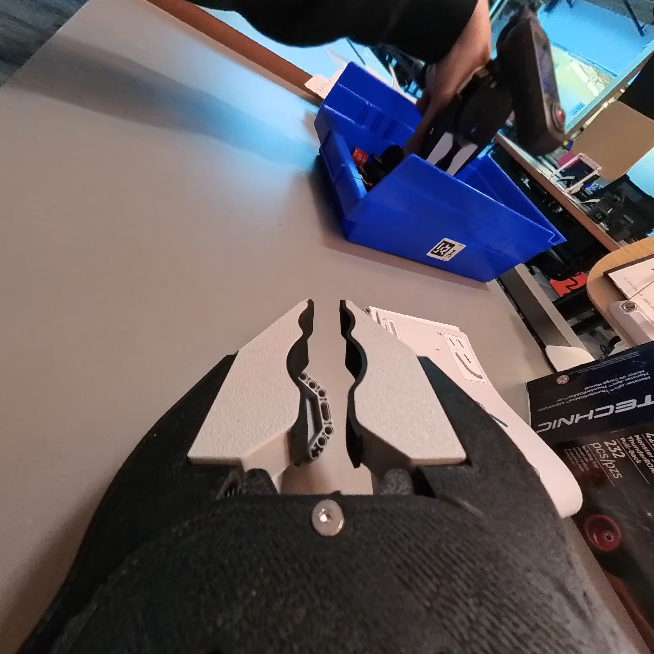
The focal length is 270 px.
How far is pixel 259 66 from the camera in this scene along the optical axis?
47.0 cm

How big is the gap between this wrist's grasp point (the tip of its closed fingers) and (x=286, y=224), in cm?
14.5

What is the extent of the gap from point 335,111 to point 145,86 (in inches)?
8.39

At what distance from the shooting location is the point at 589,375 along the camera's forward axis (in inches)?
10.36

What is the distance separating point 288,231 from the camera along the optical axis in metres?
0.260

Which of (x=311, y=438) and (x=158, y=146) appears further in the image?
(x=158, y=146)

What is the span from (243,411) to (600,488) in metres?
0.297

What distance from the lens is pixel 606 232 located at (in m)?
1.326

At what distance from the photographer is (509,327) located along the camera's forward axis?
37.8 cm

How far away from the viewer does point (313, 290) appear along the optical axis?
23.2 cm

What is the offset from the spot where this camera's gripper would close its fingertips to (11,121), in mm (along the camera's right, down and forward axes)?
(-209, -122, 29)

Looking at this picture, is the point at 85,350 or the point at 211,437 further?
the point at 85,350

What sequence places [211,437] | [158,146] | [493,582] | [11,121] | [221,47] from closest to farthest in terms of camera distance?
1. [493,582]
2. [211,437]
3. [11,121]
4. [158,146]
5. [221,47]

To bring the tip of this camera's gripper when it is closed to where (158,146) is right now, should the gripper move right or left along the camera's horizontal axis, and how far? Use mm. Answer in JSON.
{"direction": "left", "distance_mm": 146}

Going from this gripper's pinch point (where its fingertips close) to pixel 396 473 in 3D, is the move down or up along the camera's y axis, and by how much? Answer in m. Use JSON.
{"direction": "down", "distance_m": 0.046}

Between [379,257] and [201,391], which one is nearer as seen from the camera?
[201,391]

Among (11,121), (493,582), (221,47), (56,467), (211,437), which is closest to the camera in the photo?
(493,582)

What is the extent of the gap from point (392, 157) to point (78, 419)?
0.428 meters

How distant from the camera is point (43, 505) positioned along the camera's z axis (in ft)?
0.330

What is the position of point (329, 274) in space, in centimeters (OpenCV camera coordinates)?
(0.3, -4.9, 25.5)

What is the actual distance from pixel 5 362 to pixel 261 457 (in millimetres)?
132

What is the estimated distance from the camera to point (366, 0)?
0.221 m

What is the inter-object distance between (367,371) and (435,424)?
2.5 centimetres

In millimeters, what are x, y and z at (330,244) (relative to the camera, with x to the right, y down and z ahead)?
(4, -85, 282)

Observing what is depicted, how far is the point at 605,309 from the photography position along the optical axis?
12.33 inches

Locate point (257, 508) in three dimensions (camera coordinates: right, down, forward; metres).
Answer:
(-0.013, 0.034, 0.051)

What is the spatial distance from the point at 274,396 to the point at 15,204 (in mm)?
197
